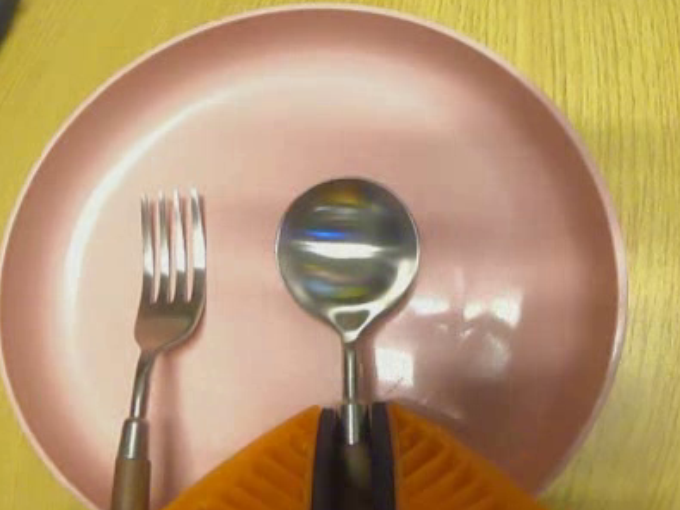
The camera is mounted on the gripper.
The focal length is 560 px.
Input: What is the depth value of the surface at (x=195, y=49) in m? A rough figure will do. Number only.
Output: 0.17
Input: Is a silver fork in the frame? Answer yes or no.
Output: yes
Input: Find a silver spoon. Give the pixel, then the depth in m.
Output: (x=345, y=248), 0.16 meters
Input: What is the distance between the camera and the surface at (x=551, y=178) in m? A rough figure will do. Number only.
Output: 0.15
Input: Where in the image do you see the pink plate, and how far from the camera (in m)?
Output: (x=482, y=119), 0.16 meters
